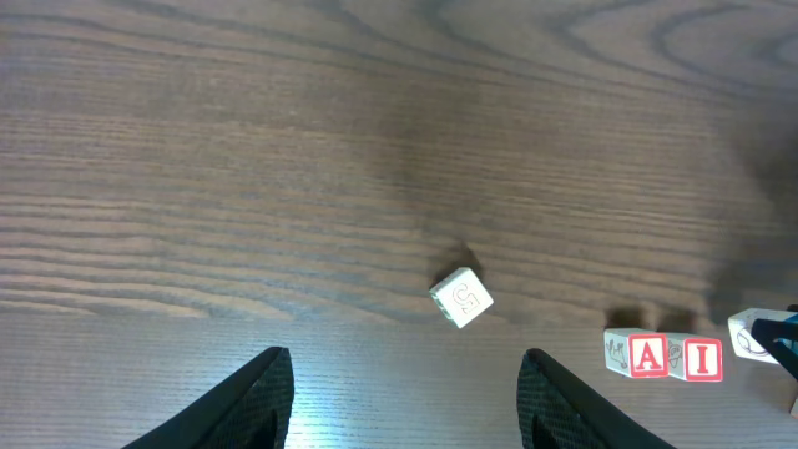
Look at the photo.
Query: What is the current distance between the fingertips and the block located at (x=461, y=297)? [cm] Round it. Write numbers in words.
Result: Nineteen centimetres.
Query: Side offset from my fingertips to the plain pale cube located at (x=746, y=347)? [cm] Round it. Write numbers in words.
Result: Right by twenty-six centimetres.
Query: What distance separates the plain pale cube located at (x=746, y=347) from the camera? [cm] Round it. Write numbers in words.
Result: Thirty centimetres.
